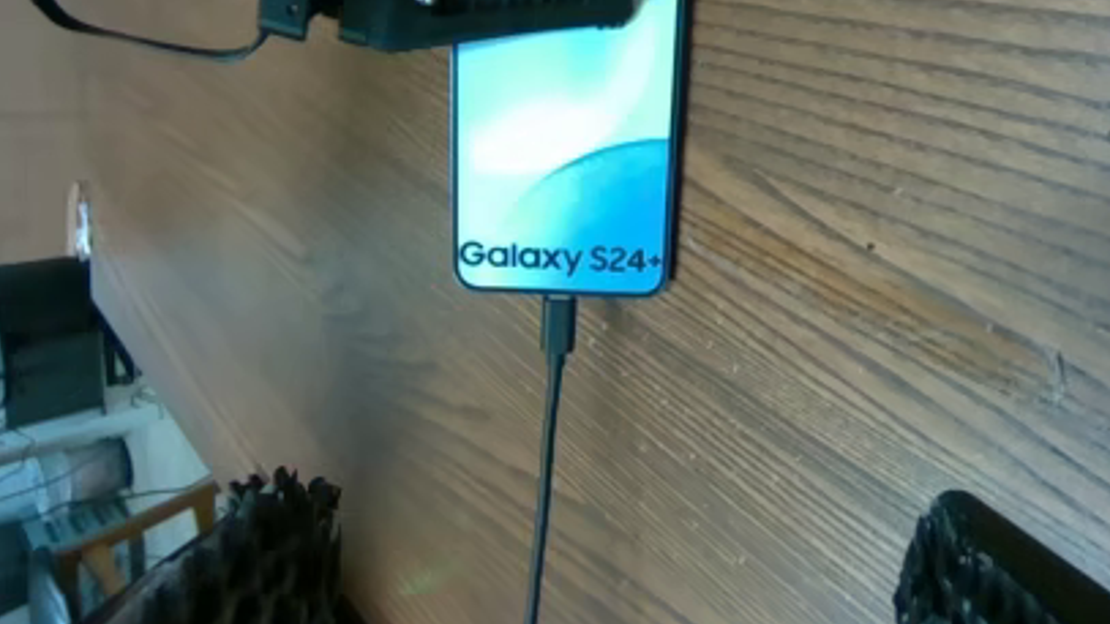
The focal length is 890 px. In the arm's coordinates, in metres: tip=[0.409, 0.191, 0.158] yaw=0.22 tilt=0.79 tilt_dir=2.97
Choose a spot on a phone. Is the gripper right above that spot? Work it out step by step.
Phone: pixel (568, 94)
Spot straight below the gripper: (1108, 275)
Gap right in the image ≈ -0.167 m
Gap up in the image ≈ 0.041 m
Image right, in the arm's axes = (cos(yaw), sin(yaw)) = (cos(0.22), sin(0.22)) = (0.976, 0.218)
Image up, in the arm's axes = (-sin(yaw), cos(yaw)) = (-0.218, 0.976)
Move = gap right × image right + gap up × image up = -0.167 × (0.976, 0.218) + 0.041 × (-0.218, 0.976) = (-0.172, 0.004) m
Goal = tip + move = (0.409, 0.191) + (-0.172, 0.004) = (0.237, 0.195) m
Length of the move = √((-0.172)² + 0.004²) = 0.172 m
Lined up (within 0.02 m)? 0.172 ≥ 0.02, so no
